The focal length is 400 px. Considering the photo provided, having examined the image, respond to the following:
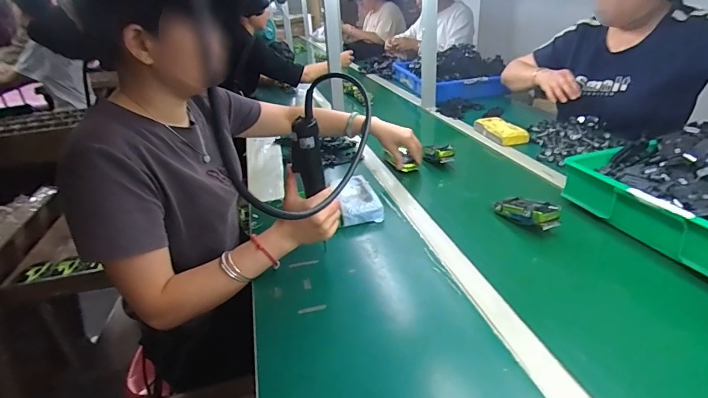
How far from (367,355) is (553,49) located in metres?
1.186

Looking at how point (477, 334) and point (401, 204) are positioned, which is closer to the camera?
point (477, 334)

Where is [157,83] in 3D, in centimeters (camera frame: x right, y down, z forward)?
(-30.1, -17.8, 60.8)

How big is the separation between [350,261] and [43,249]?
1067mm

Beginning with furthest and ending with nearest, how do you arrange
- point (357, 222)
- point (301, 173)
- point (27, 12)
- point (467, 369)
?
point (27, 12) → point (357, 222) → point (301, 173) → point (467, 369)

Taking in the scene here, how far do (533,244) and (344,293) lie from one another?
1.182 ft

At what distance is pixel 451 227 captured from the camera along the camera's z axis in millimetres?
754

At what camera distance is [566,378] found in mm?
436

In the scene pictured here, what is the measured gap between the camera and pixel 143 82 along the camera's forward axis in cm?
58.7

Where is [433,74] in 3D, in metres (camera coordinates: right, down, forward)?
(0.281, -0.441, 1.401)

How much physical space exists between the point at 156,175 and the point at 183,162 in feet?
0.482

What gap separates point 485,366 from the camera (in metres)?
0.462

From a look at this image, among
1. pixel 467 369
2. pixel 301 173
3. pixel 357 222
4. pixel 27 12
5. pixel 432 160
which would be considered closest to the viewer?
pixel 467 369

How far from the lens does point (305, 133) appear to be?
55.4 cm

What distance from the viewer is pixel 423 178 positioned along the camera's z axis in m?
0.997

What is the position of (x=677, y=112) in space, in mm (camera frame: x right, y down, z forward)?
(872, -235, 1068)

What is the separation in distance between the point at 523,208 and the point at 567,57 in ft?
2.524

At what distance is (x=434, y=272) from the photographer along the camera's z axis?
0.613 m

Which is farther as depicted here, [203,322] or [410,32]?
[410,32]

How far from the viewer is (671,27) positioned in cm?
102.2

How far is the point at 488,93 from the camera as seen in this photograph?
1.458 metres

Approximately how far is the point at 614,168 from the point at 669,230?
0.170m

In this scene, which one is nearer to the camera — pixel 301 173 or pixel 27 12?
pixel 301 173
